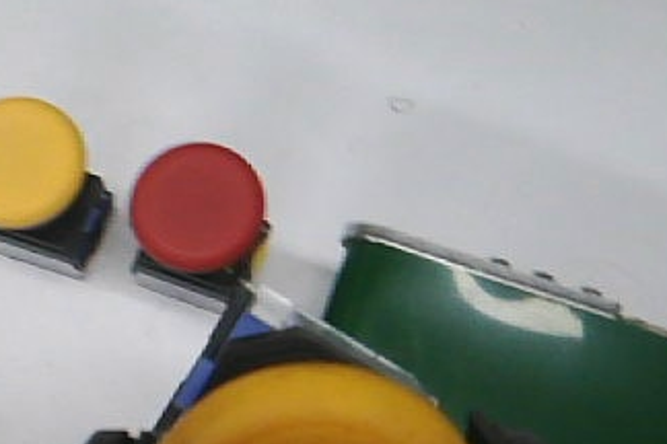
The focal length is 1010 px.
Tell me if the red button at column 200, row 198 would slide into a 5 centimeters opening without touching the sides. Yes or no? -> yes
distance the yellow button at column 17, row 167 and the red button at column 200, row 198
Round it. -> 5 centimeters
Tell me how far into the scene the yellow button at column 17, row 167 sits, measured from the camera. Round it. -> 28 centimeters
